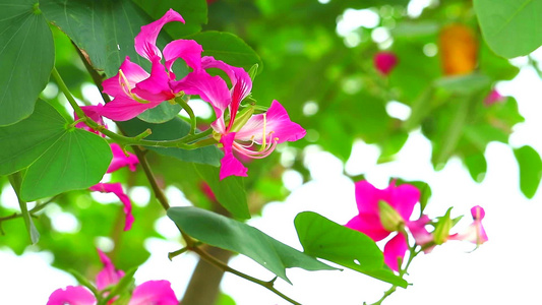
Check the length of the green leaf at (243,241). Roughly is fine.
15 centimeters
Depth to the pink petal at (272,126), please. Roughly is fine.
87 centimeters
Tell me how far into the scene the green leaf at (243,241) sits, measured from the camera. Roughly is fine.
88 centimeters
